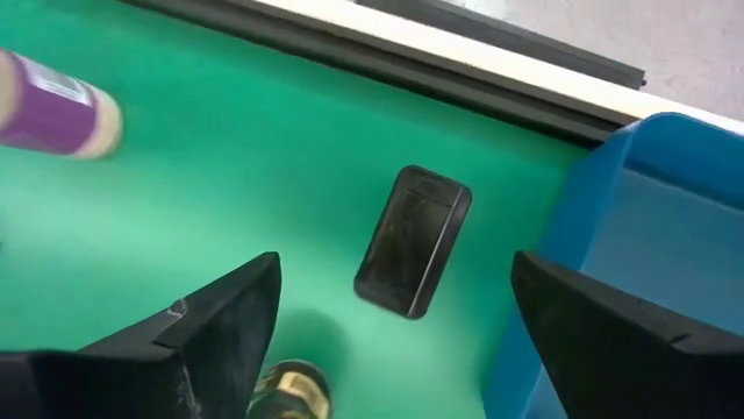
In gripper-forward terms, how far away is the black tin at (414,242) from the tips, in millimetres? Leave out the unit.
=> 39
